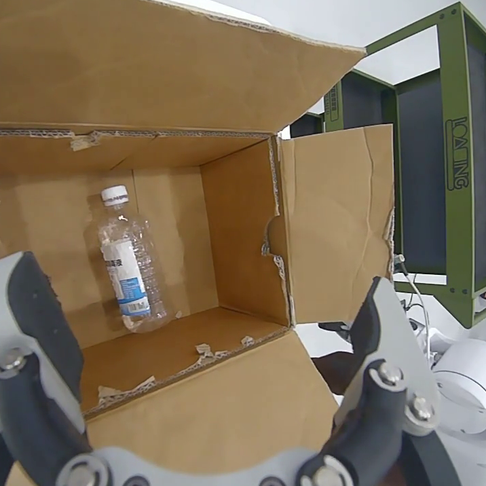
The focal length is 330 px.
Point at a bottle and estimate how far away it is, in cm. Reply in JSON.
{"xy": [123, 234], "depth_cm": 38.0}
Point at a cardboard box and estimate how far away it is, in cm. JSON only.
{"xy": [81, 87], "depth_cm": 21.2}
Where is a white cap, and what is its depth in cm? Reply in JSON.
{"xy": [117, 194], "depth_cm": 38.6}
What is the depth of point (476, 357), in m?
0.368
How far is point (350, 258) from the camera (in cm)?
38.7
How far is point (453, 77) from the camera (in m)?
0.679
